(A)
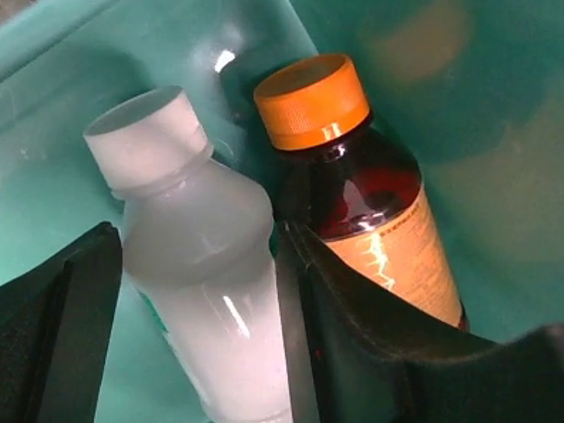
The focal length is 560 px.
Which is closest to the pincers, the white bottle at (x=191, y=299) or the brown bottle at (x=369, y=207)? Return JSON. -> {"value": "white bottle"}
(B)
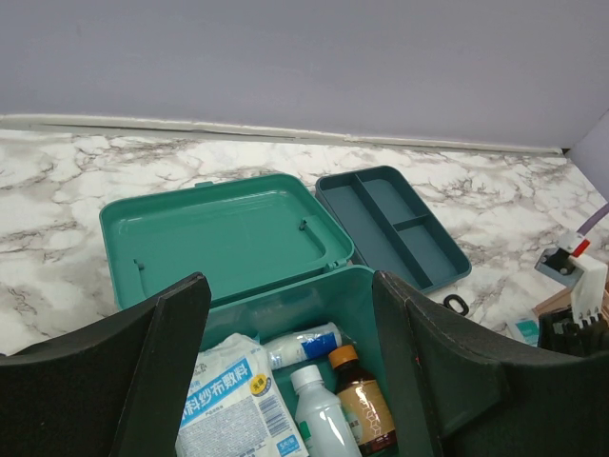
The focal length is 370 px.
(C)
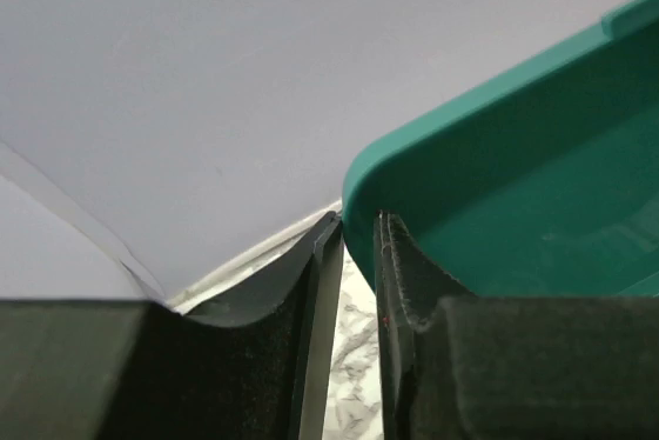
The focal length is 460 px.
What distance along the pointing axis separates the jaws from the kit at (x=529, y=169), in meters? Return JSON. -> {"value_m": 0.038}
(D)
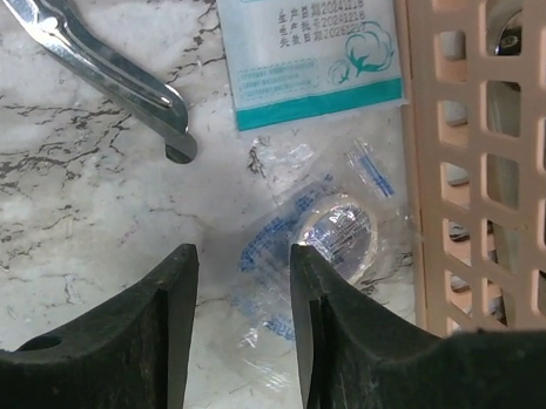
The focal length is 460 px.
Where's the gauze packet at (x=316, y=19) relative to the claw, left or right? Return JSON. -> {"value": "right"}
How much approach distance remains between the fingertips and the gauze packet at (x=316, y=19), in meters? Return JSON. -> {"value_m": 0.057}
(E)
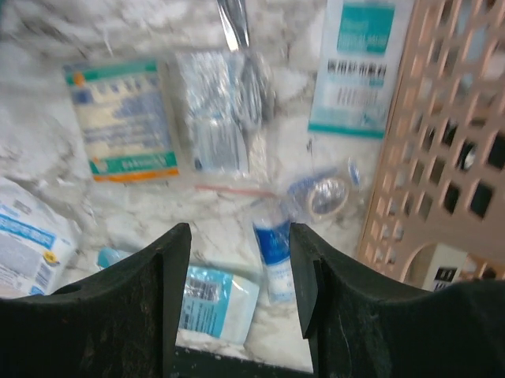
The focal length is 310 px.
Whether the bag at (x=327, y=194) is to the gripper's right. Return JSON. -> {"value": true}
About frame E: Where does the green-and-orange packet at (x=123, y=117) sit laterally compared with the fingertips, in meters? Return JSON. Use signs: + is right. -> {"right_m": -0.092}
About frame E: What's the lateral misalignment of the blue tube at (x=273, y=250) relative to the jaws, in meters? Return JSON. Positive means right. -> {"right_m": 0.023}
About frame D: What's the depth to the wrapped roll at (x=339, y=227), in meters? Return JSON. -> {"value_m": 0.173}
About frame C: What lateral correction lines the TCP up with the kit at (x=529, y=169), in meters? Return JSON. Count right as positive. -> {"right_m": 0.069}
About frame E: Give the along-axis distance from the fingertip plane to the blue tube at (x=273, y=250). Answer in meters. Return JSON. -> {"value_m": 0.043}
